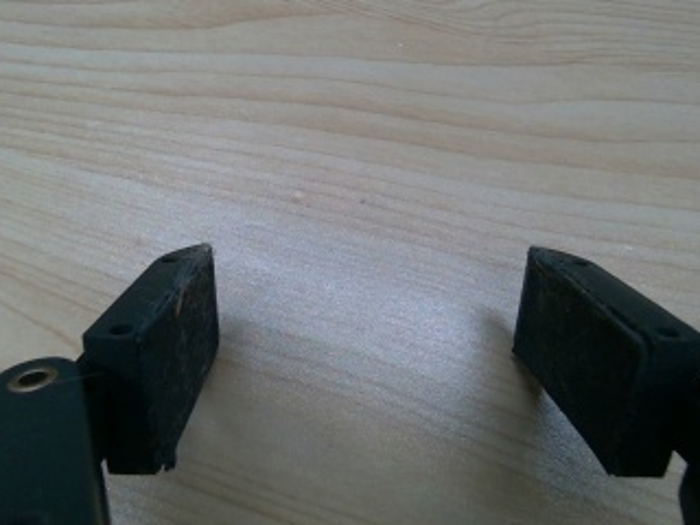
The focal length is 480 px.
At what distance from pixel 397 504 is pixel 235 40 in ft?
0.462

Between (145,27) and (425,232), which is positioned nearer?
(425,232)

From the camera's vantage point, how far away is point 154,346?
0.064 metres

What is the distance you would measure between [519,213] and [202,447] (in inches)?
3.69

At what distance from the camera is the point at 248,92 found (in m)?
0.141

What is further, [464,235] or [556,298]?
[464,235]

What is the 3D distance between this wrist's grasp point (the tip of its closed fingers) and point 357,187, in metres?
0.030

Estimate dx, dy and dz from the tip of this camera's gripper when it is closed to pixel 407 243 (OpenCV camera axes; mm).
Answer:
(10, -11, 6)

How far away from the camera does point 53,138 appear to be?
5.09 inches

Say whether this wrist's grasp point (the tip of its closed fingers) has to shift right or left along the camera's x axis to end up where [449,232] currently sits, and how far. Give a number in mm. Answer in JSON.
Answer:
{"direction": "right", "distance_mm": 21}

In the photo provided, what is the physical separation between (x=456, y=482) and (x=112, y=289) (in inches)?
3.38

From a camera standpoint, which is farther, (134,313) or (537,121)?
(537,121)

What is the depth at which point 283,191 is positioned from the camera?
12.4 cm

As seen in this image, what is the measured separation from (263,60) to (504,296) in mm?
102

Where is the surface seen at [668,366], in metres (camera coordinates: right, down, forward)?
(0.041, 0.014, 0.063)

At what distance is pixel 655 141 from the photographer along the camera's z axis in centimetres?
13.9

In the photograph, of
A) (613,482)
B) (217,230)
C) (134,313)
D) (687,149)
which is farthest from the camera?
(687,149)

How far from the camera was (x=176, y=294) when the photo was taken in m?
0.073

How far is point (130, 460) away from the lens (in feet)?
0.214

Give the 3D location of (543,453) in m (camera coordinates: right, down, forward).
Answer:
(0.039, 0.038, 0.097)

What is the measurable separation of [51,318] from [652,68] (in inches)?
7.34

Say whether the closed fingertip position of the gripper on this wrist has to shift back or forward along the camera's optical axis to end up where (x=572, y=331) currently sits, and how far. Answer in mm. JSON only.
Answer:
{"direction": "back", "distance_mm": 36}

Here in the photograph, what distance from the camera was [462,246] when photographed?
4.69 inches

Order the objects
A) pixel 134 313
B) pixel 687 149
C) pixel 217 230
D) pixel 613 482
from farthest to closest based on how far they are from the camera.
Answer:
pixel 687 149
pixel 217 230
pixel 613 482
pixel 134 313

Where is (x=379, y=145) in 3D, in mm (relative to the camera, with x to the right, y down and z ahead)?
(8, -33, 133)

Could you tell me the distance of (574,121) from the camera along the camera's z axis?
0.463 feet

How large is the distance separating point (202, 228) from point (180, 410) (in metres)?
0.056
